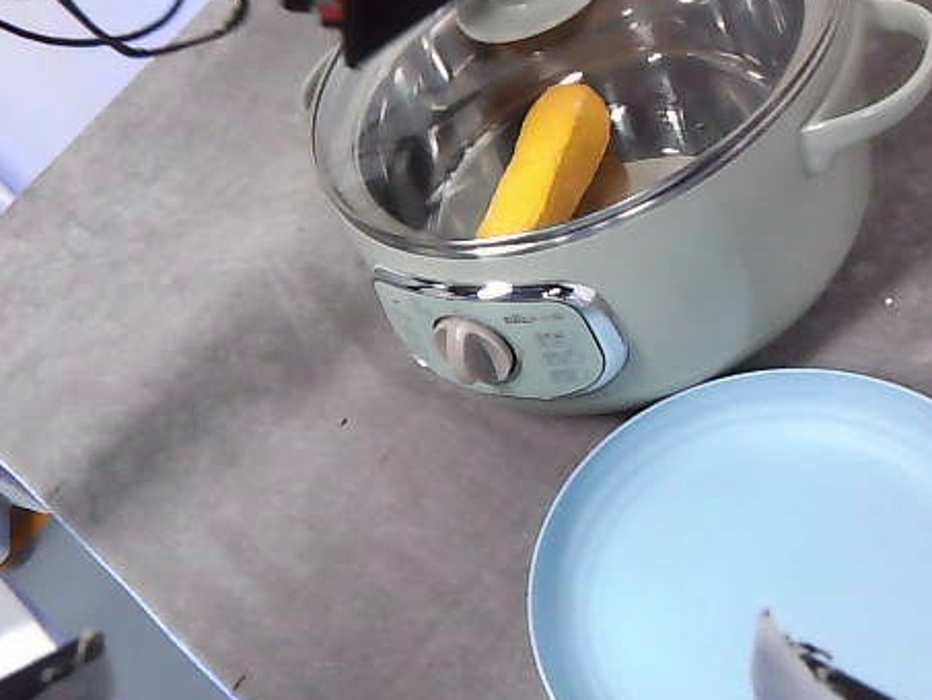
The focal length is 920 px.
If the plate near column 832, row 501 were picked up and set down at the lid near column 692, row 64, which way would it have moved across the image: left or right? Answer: left
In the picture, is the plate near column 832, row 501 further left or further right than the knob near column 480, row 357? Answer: right
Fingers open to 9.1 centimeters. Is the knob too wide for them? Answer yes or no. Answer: No.
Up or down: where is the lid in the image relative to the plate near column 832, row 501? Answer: up
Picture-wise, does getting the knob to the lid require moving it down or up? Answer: up
